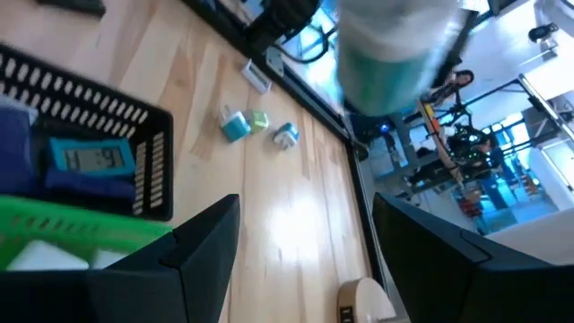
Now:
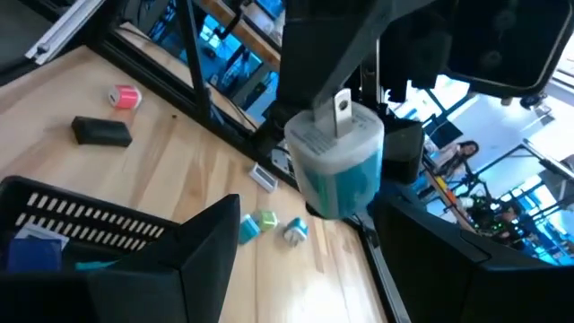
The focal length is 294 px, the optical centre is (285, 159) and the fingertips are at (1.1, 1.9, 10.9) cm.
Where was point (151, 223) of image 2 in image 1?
[133, 106]
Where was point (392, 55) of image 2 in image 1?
out of view
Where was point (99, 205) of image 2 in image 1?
[72, 78]
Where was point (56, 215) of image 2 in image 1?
[18, 82]
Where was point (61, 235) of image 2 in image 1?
[28, 107]
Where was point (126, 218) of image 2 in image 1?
[104, 97]
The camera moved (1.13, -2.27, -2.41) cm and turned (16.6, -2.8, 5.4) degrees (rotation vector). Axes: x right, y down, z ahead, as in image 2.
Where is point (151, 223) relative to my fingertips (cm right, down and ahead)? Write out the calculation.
In image 1: (133, 106)
Lens distortion: small, but the shift is too small to rely on once the turn is undone
Estimated depth ≈ 29.3 cm
Right of the camera ≈ -13.5 cm
Down from the camera ≈ 6.5 cm
From the fingertips = (right, down, depth) − fingertips = (-13.5, 6.5, 29.3) − (1.1, 1.9, 10.9) = (-14.6, 4.6, 18.4) cm
Between the fingers? no
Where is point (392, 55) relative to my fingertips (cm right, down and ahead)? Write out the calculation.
In image 1: out of view, so can't triangulate
Estimated depth ≈ 14.6 cm
Right of the camera = (x − centre x) × depth ÷ focal length = (392 − 285) × 14.6 ÷ 294 = 5.3 cm
Down from the camera = (y − centre y) × depth ÷ focal length = (55 − 159) × 14.6 ÷ 294 = -5.2 cm
From the fingertips = (right, down, depth) − fingertips = (5.3, -5.2, 14.6) − (1.1, 1.9, 10.9) = (4.2, -7.1, 3.7) cm
Between the fingers? no
